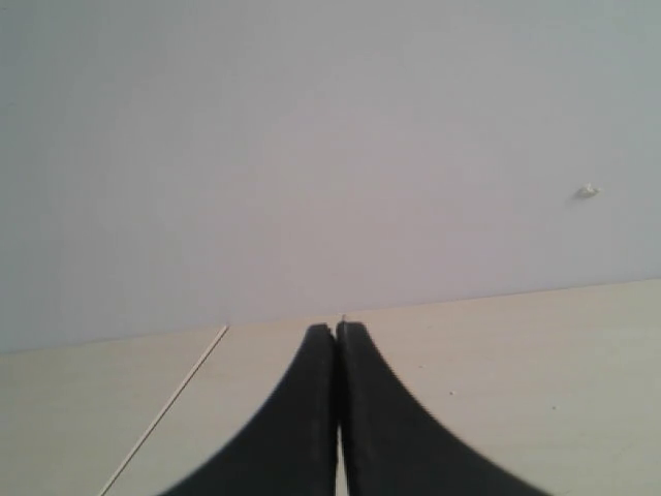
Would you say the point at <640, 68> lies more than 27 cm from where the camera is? Yes
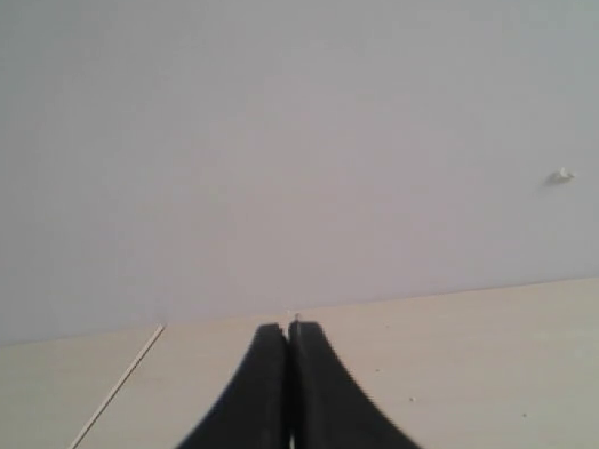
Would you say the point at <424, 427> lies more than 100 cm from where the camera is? No
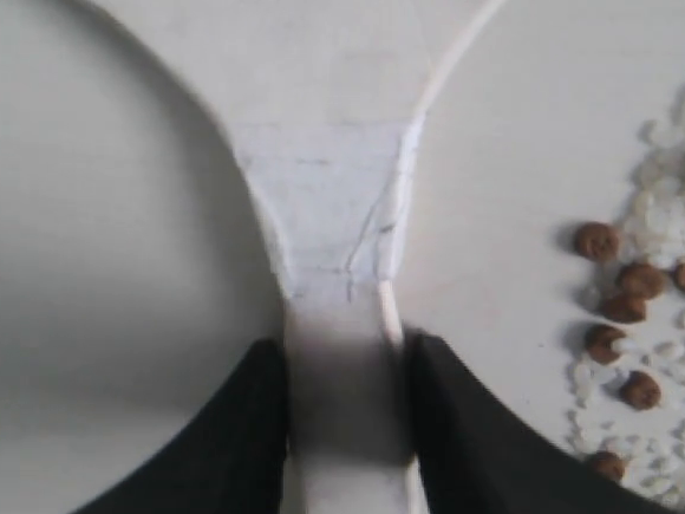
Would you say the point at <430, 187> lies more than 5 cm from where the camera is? Yes
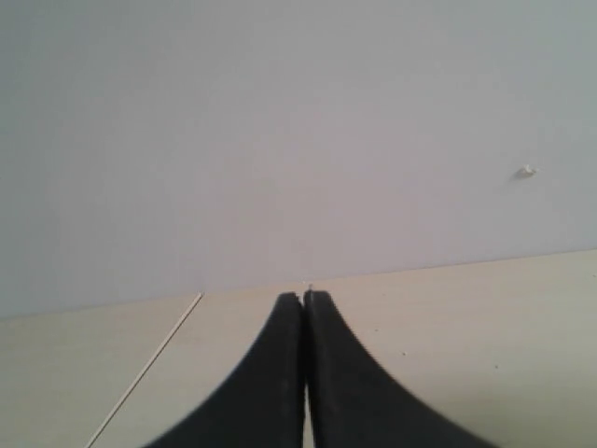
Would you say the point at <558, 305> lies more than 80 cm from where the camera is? No
